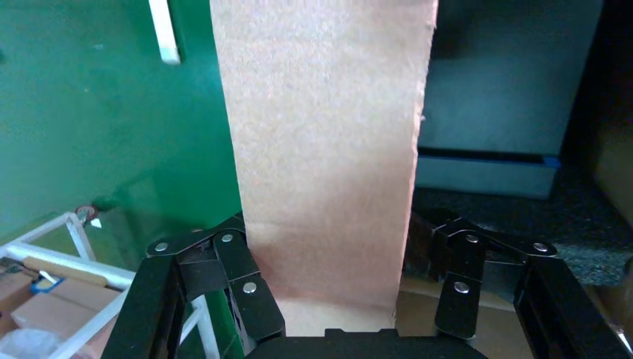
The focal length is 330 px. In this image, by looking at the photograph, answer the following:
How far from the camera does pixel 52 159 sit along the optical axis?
117.0cm

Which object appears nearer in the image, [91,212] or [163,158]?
[163,158]

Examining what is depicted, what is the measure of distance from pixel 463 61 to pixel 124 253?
1497 mm

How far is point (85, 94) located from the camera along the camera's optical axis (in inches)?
36.94

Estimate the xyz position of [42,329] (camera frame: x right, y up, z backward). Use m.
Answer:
(-0.724, -0.385, -0.850)

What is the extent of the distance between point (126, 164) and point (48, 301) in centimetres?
44.7

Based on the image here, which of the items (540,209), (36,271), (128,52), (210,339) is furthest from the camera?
(210,339)

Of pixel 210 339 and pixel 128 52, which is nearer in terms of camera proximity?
pixel 128 52

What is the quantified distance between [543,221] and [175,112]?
846mm

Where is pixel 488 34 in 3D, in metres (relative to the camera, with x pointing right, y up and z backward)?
(0.167, 0.146, -0.315)

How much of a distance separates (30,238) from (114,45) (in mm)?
768

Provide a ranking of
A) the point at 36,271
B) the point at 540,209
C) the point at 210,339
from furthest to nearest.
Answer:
1. the point at 210,339
2. the point at 36,271
3. the point at 540,209

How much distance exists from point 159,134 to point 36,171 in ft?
2.34

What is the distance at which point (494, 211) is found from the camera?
323mm

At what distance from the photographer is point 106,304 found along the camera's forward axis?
2.995 feet

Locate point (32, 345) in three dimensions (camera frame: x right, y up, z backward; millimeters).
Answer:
(-736, -417, -834)

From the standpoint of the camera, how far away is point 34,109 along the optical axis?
1.05 metres

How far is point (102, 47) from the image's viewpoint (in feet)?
2.70

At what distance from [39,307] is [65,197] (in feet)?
1.75

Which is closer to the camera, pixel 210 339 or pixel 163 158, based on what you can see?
pixel 163 158

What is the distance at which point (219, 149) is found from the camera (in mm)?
893

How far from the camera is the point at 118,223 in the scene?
1.27m

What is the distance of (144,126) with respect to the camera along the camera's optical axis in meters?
0.93
